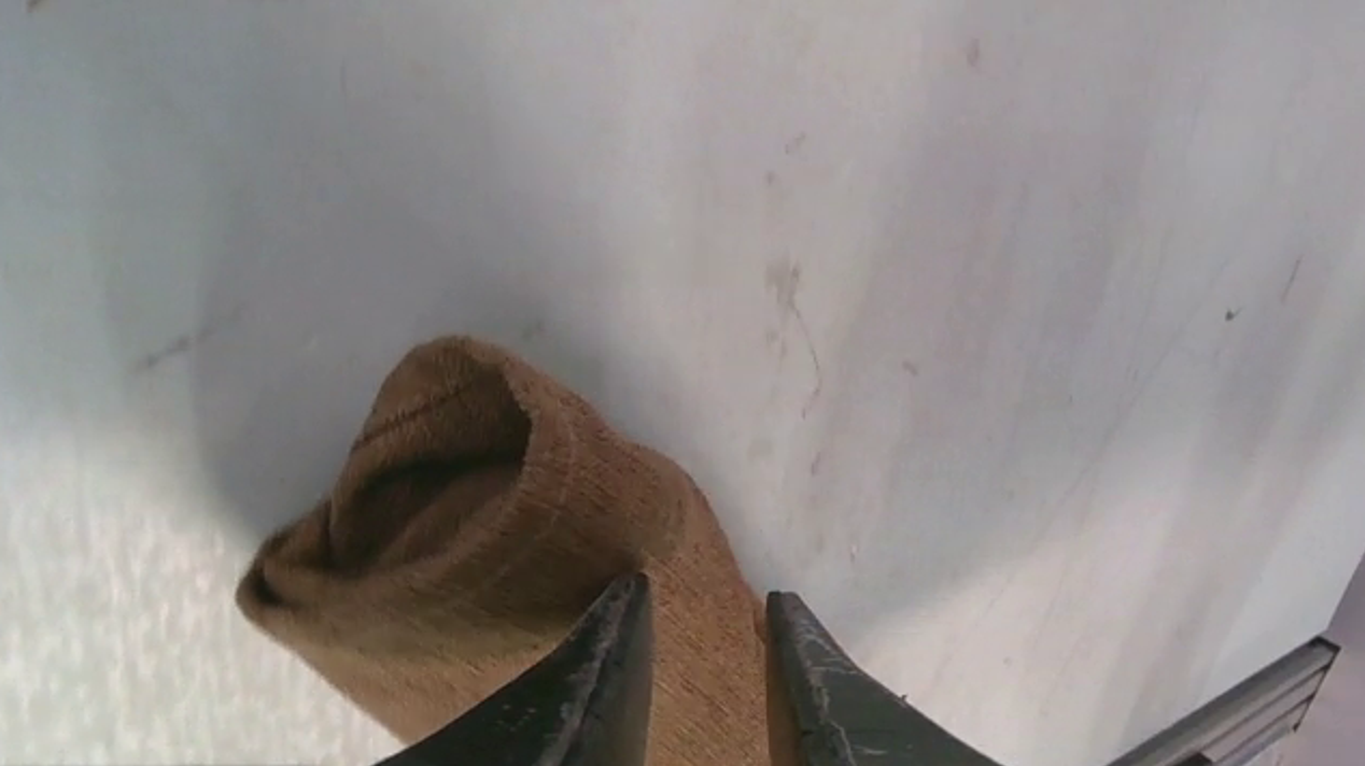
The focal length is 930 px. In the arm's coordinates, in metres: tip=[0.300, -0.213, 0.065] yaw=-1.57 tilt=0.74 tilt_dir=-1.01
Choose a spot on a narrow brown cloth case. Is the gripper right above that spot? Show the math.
Narrow brown cloth case: at (509, 517)
Spot straight below the gripper: (630, 552)
Gap right in the image ~ -0.021 m
Gap up in the image ~ 0.015 m
Image right, in the arm's axes = (cos(yaw), sin(yaw)) = (cos(-1.57), sin(-1.57)) = (0.001, -1.000)
Image up, in the arm's axes = (-sin(yaw), cos(yaw)) = (1.000, 0.001)
Move = gap right * image right + gap up * image up = -0.021 * (0.001, -1.000) + 0.015 * (1.000, 0.001) = (0.015, 0.021) m
Target = tip + move = (0.300, -0.213) + (0.015, 0.021) = (0.315, -0.192) m
Length of the move = sqrt(0.015**2 + 0.021**2) = 0.026 m
Lined up (within 0.02 m)? 0.026 >= 0.02, so no
